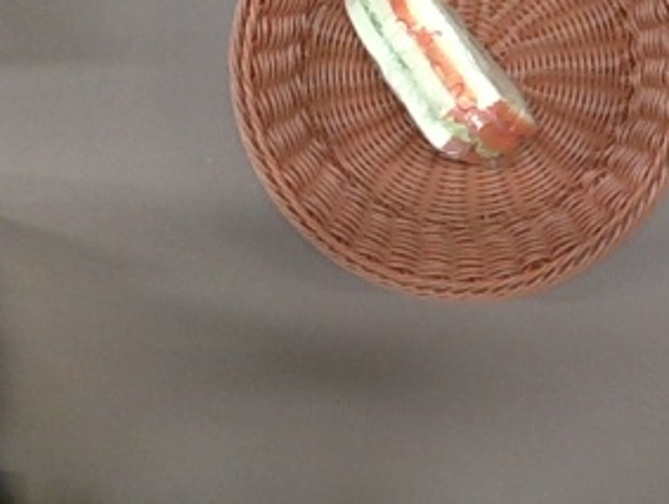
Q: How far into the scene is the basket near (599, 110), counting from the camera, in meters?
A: Around 0.596m.
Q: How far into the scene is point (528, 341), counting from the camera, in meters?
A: Around 0.662m.
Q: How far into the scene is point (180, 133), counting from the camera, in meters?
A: Around 0.662m.
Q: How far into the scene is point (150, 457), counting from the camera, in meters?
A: Around 0.733m.
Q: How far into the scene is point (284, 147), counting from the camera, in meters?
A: Around 0.614m.
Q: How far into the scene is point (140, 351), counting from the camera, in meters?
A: Around 0.711m.
